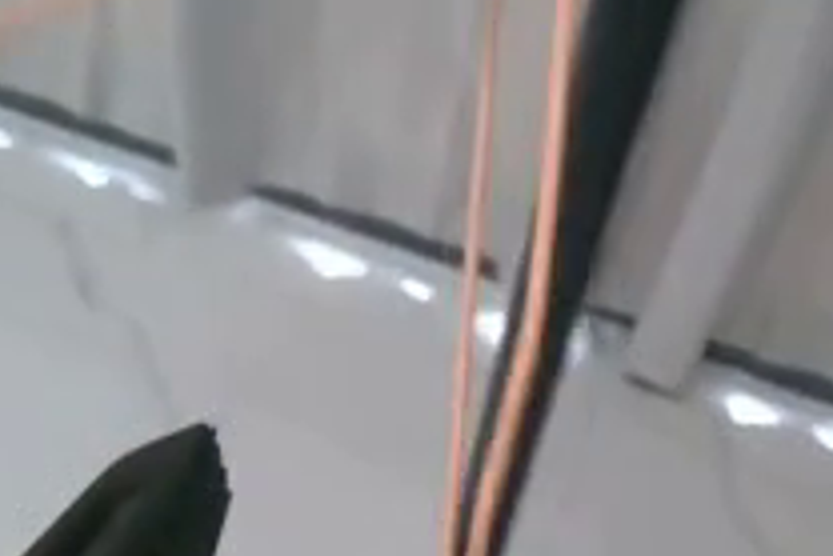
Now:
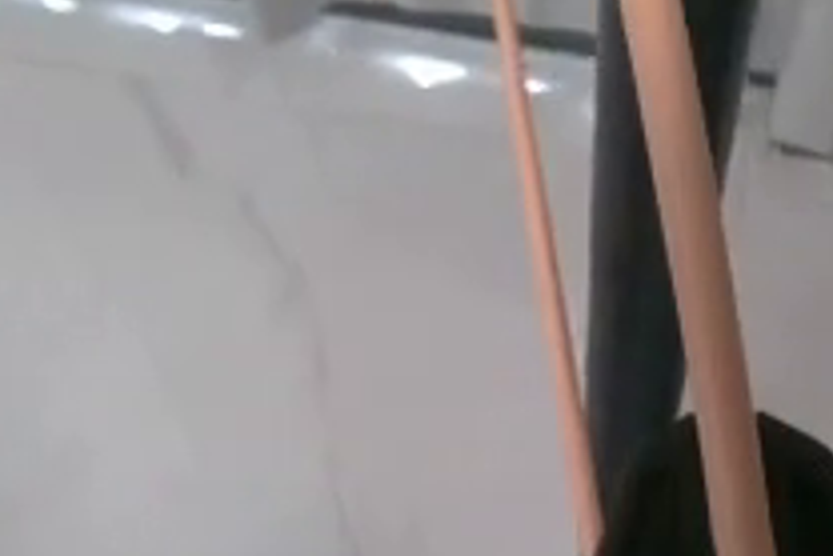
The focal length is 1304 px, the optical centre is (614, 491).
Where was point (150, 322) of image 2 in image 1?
[26, 428]
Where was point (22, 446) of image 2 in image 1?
out of view
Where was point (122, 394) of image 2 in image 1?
out of view
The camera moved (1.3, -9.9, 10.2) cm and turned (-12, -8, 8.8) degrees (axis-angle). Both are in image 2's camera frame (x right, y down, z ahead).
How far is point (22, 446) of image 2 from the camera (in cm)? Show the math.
Match in image 1: out of view, so can't triangulate
Estimated depth ≈ 117.9 cm
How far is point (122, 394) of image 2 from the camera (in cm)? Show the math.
Match in image 1: out of view, so can't triangulate
Estimated depth ≈ 119.9 cm
